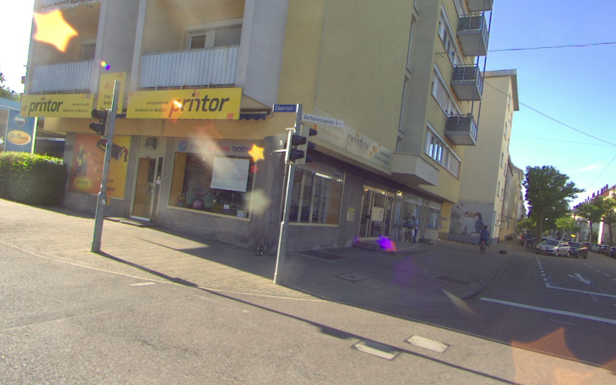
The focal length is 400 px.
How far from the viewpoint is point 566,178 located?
1898 inches

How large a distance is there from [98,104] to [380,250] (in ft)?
37.1

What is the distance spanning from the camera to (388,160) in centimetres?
1633

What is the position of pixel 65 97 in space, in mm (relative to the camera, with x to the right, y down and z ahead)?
(-7975, -3014, 13304)

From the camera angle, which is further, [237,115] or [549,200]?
[549,200]

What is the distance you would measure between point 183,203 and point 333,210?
18.6 ft

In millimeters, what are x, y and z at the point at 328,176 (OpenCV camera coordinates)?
(719, -544, 14253)

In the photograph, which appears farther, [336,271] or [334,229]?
[334,229]

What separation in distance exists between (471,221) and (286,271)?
32.6 meters

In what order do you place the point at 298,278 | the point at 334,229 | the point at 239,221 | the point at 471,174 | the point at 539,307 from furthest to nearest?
the point at 471,174
the point at 334,229
the point at 239,221
the point at 539,307
the point at 298,278

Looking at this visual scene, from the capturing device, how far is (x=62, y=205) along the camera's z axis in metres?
15.9

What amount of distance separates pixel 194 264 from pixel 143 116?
5047mm

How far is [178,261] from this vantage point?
28.7 ft

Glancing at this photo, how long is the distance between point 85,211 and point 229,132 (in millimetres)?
7404

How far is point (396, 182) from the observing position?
68.4ft

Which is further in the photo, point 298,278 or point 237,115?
point 237,115

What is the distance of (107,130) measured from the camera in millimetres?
8482

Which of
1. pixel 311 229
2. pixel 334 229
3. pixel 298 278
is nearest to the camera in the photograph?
pixel 298 278

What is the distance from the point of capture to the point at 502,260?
2394 centimetres

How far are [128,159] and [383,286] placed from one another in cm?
993

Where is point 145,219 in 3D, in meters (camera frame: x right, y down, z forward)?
(-5.50, 0.89, 13.57)

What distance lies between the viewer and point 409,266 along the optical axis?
45.2ft

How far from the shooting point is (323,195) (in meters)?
14.9
